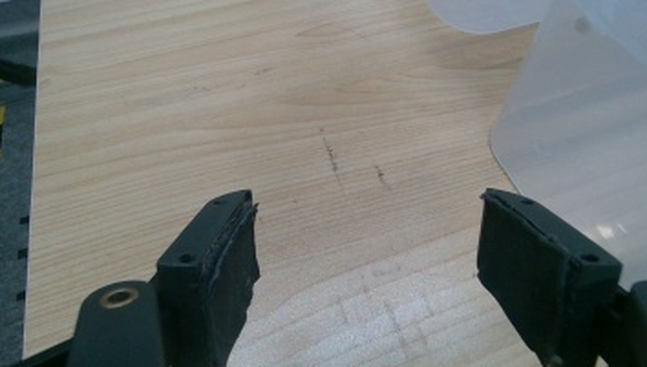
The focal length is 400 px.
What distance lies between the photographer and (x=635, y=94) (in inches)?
4.88

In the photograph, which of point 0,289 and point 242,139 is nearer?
point 242,139

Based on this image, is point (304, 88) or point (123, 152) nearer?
point (123, 152)

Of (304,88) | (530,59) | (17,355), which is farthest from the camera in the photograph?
(17,355)

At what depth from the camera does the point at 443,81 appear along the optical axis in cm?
23.7

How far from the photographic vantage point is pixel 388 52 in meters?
0.251

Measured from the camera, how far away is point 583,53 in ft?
0.454

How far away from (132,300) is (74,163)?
0.585 feet

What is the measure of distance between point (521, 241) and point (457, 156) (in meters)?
0.129

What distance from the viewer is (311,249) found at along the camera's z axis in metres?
0.181

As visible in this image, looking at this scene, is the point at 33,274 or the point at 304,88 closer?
the point at 33,274

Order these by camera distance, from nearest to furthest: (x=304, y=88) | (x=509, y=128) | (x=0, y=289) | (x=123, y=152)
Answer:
1. (x=509, y=128)
2. (x=123, y=152)
3. (x=304, y=88)
4. (x=0, y=289)

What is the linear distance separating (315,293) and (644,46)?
142mm

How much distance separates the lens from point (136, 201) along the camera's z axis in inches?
7.74

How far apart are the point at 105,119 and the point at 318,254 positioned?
147mm

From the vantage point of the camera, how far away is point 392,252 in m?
0.180

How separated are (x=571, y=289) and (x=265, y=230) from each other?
13.7cm

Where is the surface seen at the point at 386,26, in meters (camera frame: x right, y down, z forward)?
(0.042, -0.104, 0.265)

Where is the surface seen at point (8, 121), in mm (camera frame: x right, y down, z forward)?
(-799, -157, 1012)

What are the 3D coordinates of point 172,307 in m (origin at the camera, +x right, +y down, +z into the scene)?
(-0.026, 0.022, 0.069)

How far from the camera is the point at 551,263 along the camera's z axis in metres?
0.074

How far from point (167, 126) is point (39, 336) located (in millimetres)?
116

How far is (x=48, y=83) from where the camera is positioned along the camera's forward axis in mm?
242
